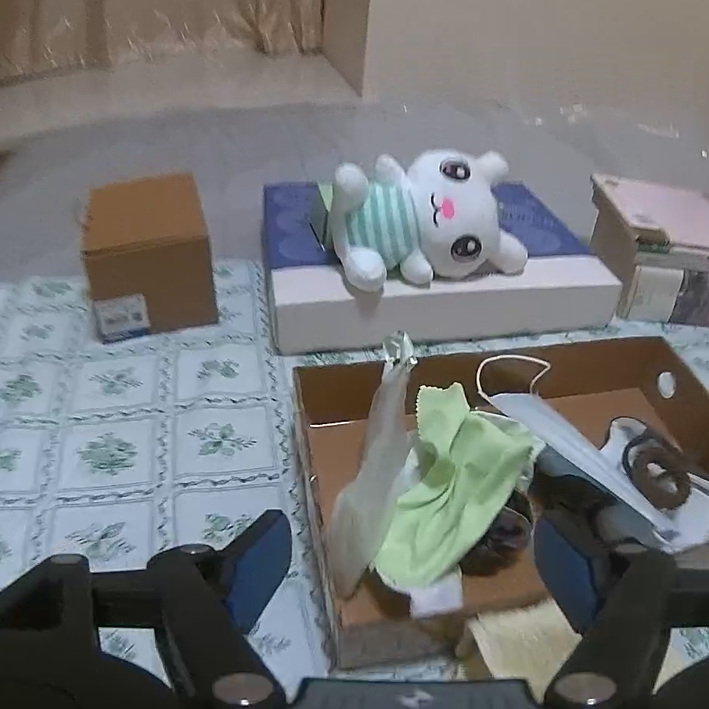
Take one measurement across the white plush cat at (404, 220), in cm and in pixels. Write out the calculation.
True size ≈ 15.6 cm
Edges: (329, 230), (497, 208)
Size in pixels = sqrt((497 - 329)^2 + (230 - 208)^2) = 169 px
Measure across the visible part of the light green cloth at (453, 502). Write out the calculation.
True size ≈ 11.2 cm
Edges: (433, 581), (477, 414)
Size in pixels = sqrt((477 - 433)^2 + (581 - 414)^2) = 173 px
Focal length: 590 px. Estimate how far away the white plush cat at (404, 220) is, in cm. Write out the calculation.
Depth = focal length * true size / size in pixels = 590 * 15.6 / 169 = 54.5 cm
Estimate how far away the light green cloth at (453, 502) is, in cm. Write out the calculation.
Depth = focal length * true size / size in pixels = 590 * 11.2 / 173 = 38.2 cm
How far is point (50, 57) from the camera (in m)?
1.45
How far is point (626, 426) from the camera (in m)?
0.47
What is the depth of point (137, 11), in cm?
145.7
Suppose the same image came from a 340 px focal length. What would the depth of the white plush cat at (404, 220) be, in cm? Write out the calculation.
Depth = focal length * true size / size in pixels = 340 * 15.6 / 169 = 31.4 cm
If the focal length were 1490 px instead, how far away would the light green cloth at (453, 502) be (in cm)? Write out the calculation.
Depth = focal length * true size / size in pixels = 1490 * 11.2 / 173 = 96.5 cm
